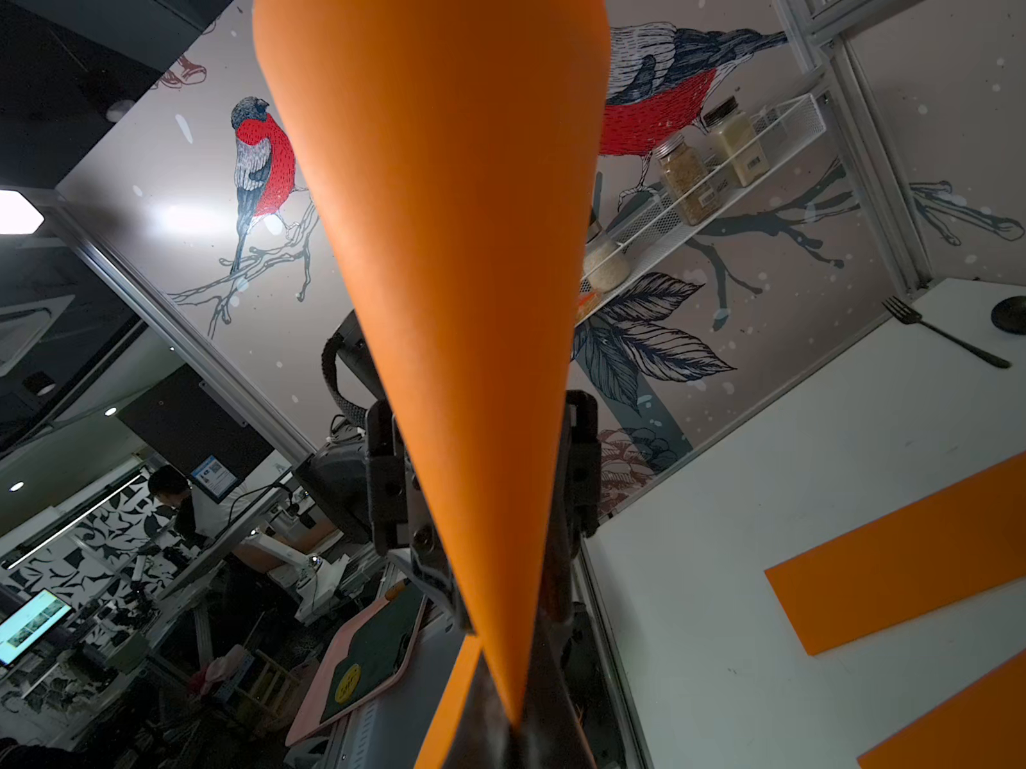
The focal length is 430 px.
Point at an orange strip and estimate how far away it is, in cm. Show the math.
Location: (865, 588)
Endpoints: (931, 496), (974, 593)
Size in pixels = sqrt((974 - 931)**2 + (593 - 496)**2) = 106 px
Real size ~ 9.9 cm
Depth = focal length * real size / size in pixels = 430 * 9.9 / 106 = 40.2 cm
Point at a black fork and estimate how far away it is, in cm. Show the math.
Location: (908, 316)
Endpoints: (884, 301), (1001, 368)
Size in pixels = sqrt((1001 - 884)**2 + (368 - 301)**2) = 135 px
Real size ~ 20.0 cm
Depth = focal length * real size / size in pixels = 430 * 20.0 / 135 = 63.7 cm
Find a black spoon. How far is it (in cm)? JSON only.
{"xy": [1023, 316], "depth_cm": 53.3}
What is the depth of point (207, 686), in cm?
265.8
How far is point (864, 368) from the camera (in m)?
0.655
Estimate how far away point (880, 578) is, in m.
0.443
